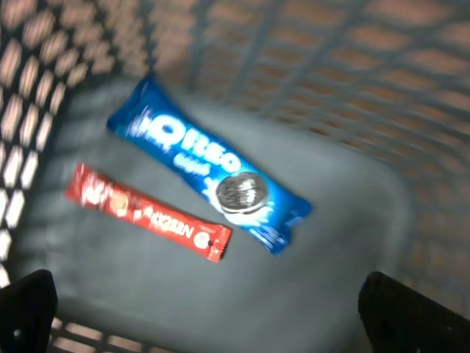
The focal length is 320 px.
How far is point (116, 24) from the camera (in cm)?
22.5
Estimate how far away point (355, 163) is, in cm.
32.1
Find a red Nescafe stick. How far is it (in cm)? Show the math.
Location: (93, 191)
Edges: (71, 179), (225, 247)
Size in pixels = √((225 - 71)² + (247 - 179)²) = 168 px
Physical size ≈ 15.5 cm
Distance = focal length · physical size / size in pixels = 320 · 15.5 / 168 = 29.5 cm
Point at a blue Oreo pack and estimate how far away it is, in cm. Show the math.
Location: (250, 199)
Edges: (127, 101), (290, 230)
Size in pixels = √((290 - 127)² + (230 - 101)²) = 208 px
Physical size ≈ 19.1 cm
Distance = focal length · physical size / size in pixels = 320 · 19.1 / 208 = 29.4 cm
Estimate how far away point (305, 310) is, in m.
0.307
